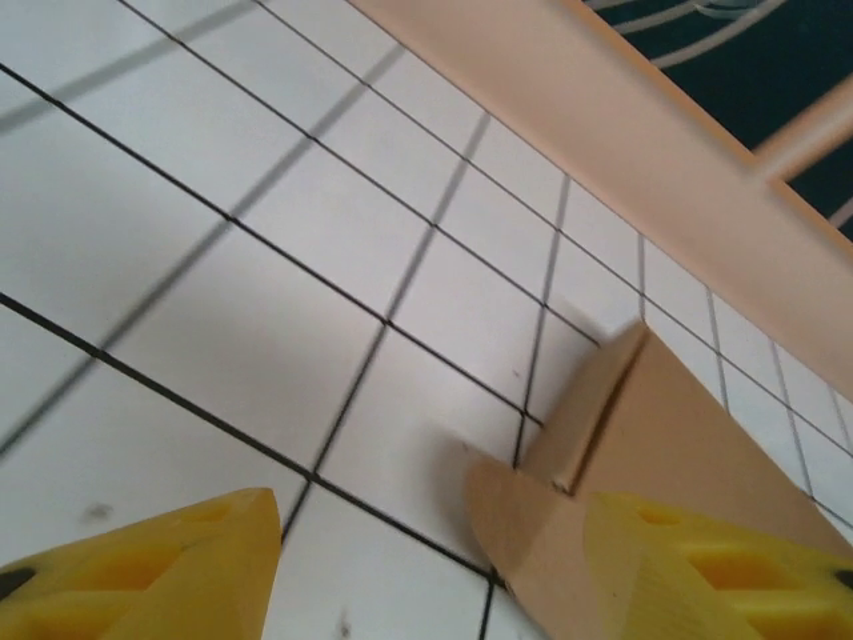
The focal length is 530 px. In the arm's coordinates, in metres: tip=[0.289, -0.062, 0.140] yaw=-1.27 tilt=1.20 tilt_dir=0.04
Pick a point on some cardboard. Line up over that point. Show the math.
Cardboard: at (635, 426)
Spot straight below the gripper: (223, 618)
Offset right in the picture ≈ 0.178 m
Offset up in the picture ≈ 0.097 m
Picture right, in the arm's axes = (cos(yaw), sin(yaw)) = (cos(-1.27), sin(-1.27)) = (0.296, -0.955)
Picture up, in the arm's axes = (-sin(yaw), cos(yaw)) = (0.955, 0.296)
Move = offset right × picture right + offset up × picture up = 0.178 × (0.296, -0.955) + 0.097 × (0.955, 0.296) = (0.145, -0.141) m
Target = tip + move = (0.289, -0.062) + (0.145, -0.141) = (0.434, -0.203) m
Length of the move = √(0.145² + (-0.141)²) = 0.202 m
Lined up to begin with (within 0.02 m)? 0.202 ≥ 0.02, so no
